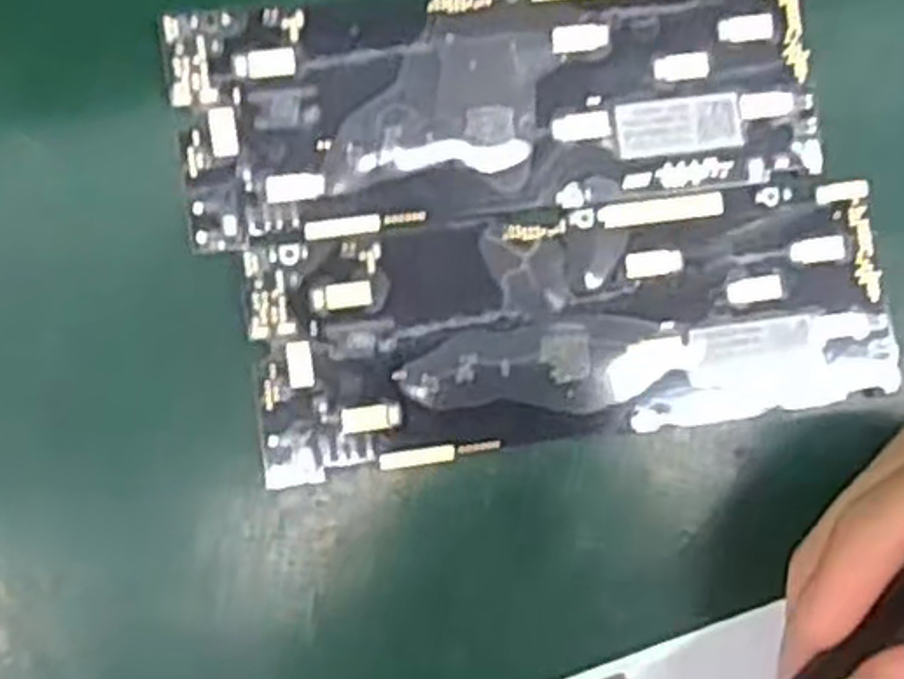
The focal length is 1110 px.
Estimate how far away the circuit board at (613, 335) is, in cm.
21.5
